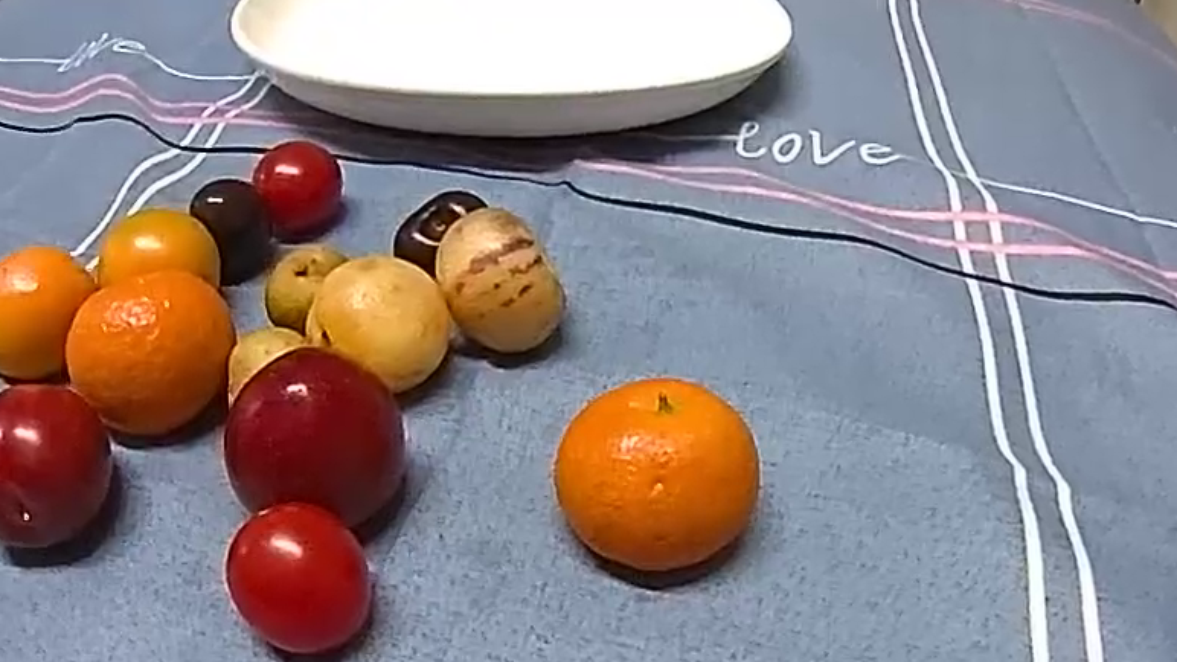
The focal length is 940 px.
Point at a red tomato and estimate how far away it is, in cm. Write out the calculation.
Location: (299, 578)
Edges: (264, 509), (334, 649)
Apparent size = sqrt((334 - 264)^2 + (649 - 509)^2) = 157 px
Actual size: about 3.1 cm
Depth = focal length * actual size / apparent size = 940 * 3.1 / 157 = 18.6 cm
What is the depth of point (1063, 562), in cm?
20.5
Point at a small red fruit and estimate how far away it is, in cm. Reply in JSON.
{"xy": [37, 447], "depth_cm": 18.2}
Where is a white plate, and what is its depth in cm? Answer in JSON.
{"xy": [468, 28], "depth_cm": 43.3}
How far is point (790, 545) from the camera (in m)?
0.214
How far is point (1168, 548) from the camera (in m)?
0.212
